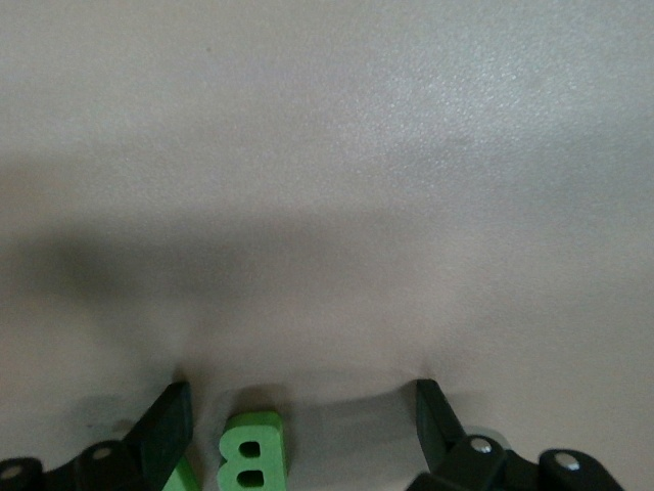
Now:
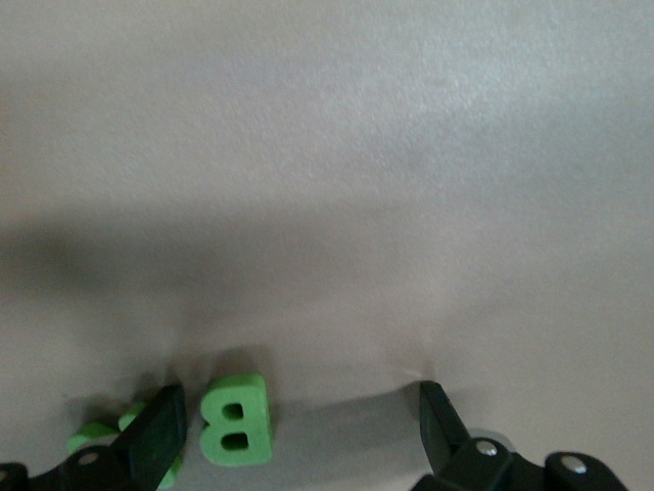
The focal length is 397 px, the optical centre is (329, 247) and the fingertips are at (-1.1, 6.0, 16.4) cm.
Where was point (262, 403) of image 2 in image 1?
[278, 442]
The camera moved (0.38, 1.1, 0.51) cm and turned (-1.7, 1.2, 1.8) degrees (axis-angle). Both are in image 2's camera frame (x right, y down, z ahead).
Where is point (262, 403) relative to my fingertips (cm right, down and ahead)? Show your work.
Match in image 1: (278, 442)
Lens distortion: small
With the camera's turn undone = (278, 442) rotated by (1.7, -1.2, -1.8) degrees = (276, 430)
Shift in y = 430 − 403 = 27 px
Pixels from centre = 430 − 247 = 183 px
Depth = (focal length × move down − pixels from centre × move ahead) / shift = (397 × 1.1 − 183 × 0.51) / 27 = (436.7 − 93.33) / 27 = 343.37 / 27 = 12.7 cm
Right of the camera = (x − centre x) × depth / focal length = (262 − 329) × 12.7 / 397 = -2.1 cm
Down from the camera = (y − centre y) × depth / focal length = (403 − 247) × 12.7 / 397 = 5.0 cm
From the fingertips = (right, down, depth) − fingertips = (-2.1, 5.0, 12.7) − (-1.1, 6.0, 16.4) = (-1.0, -1.0, -3.7) cm
Between the fingers? maybe
